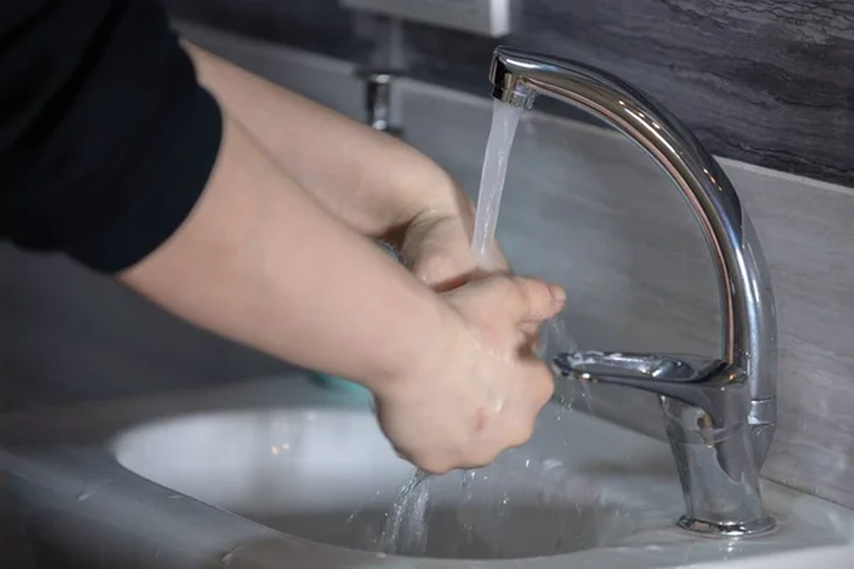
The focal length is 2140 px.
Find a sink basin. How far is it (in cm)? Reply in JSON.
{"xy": [385, 488], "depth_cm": 124.1}
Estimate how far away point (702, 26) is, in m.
1.123
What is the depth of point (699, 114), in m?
1.140
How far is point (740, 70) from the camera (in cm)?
110.9
